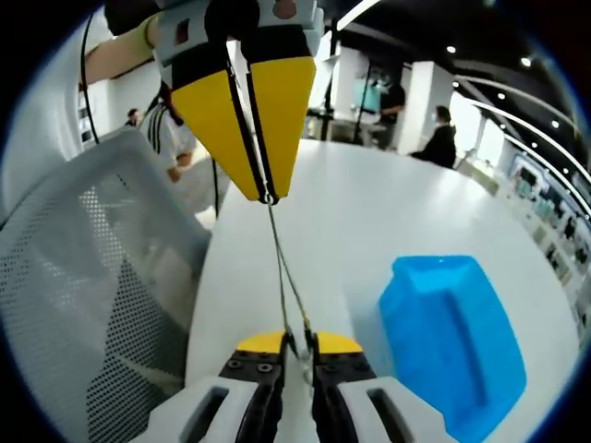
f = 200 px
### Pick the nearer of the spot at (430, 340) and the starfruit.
Not in view

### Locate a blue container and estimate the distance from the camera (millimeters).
(452, 333), 135 millimeters

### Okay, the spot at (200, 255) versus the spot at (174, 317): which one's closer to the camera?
The spot at (174, 317)

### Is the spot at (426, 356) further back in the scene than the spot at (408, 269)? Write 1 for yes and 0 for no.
0

